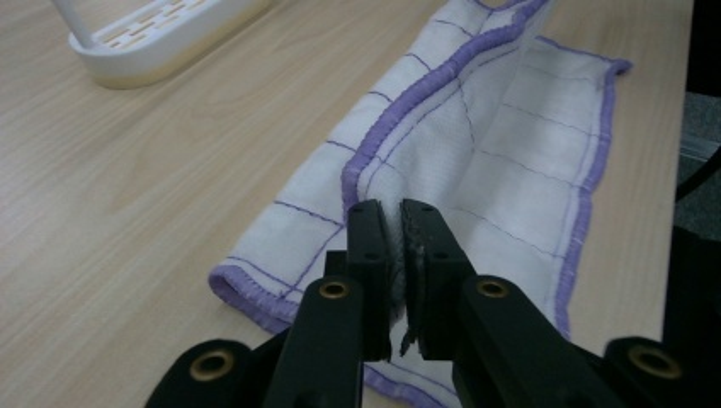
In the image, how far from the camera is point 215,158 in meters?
0.205

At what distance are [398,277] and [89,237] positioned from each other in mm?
163

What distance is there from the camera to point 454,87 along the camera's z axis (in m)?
0.132

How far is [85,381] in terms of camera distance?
0.136m

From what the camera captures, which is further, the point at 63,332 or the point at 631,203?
the point at 631,203

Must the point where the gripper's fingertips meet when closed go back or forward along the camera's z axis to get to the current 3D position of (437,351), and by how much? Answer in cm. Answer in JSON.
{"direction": "back", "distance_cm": 3.7}

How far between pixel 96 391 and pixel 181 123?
0.148 metres

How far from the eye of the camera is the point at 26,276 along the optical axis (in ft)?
0.531

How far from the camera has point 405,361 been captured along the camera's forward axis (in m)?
0.126

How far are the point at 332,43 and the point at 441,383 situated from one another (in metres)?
0.242

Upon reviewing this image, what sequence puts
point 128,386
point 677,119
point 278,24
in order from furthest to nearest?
point 278,24, point 677,119, point 128,386

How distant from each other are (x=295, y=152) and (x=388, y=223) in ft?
0.416

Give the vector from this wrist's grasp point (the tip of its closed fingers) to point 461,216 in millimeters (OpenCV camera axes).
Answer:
(38, 0, 63)

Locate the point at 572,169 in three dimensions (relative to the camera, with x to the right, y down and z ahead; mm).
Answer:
(115, -18, 198)

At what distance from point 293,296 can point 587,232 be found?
139 millimetres

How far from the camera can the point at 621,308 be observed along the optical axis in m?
0.151

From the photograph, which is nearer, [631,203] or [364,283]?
[364,283]

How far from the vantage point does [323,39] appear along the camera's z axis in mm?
279

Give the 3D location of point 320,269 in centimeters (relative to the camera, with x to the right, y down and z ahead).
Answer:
(-1.7, 2.9, 16.2)

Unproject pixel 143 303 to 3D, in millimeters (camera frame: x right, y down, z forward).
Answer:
(-91, 42, 154)

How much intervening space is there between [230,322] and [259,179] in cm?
7.7

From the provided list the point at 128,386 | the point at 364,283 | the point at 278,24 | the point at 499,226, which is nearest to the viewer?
the point at 364,283

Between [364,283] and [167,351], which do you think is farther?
[167,351]

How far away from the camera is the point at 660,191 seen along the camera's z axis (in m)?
0.188

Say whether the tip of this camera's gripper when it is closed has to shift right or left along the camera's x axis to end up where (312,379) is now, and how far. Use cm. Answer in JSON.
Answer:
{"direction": "left", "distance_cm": 1.7}

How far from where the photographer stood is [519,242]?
16.9 centimetres

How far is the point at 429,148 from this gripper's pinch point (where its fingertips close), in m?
0.026
